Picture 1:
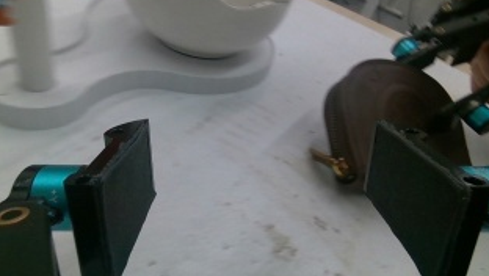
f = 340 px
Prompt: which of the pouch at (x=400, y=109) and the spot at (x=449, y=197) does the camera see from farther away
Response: I'd go with the pouch at (x=400, y=109).

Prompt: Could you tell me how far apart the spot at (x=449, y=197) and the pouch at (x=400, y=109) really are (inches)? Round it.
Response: approx 6 inches

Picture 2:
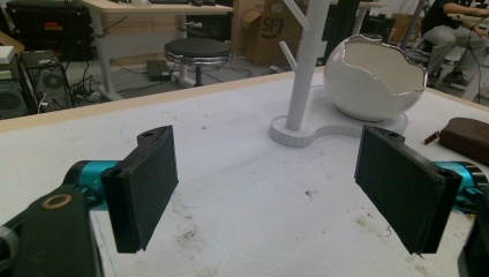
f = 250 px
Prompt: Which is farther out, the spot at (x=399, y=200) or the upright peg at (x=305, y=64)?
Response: The more distant is the upright peg at (x=305, y=64).

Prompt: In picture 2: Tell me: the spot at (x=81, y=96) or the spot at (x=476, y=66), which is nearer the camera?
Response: Pretty sure it's the spot at (x=81, y=96).

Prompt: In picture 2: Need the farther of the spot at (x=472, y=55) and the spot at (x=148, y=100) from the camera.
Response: The spot at (x=472, y=55) is the farther one.

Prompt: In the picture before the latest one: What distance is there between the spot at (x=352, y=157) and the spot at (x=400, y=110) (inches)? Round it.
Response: Around 2 inches, point to point.

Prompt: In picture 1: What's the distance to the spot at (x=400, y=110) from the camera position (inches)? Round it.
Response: Depth: 9 inches.

